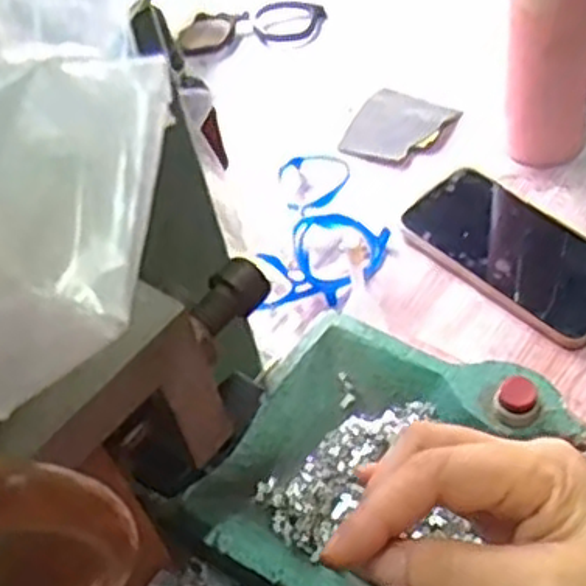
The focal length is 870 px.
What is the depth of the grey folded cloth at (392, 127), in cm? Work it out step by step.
Edge pixels: (338, 148), (461, 114)
Physical size ≈ 9.7 cm
Apparent size = √((461 - 338)² + (148 - 114)²) = 128 px
Depth = focal length · physical size / apparent size = 870 · 9.7 / 128 = 65.9 cm
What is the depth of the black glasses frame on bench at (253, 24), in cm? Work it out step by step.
Edge pixels: (175, 39), (327, 19)
Physical size ≈ 13.3 cm
Apparent size = √((327 - 175)² + (39 - 19)²) = 153 px
Depth = focal length · physical size / apparent size = 870 · 13.3 / 153 = 75.6 cm
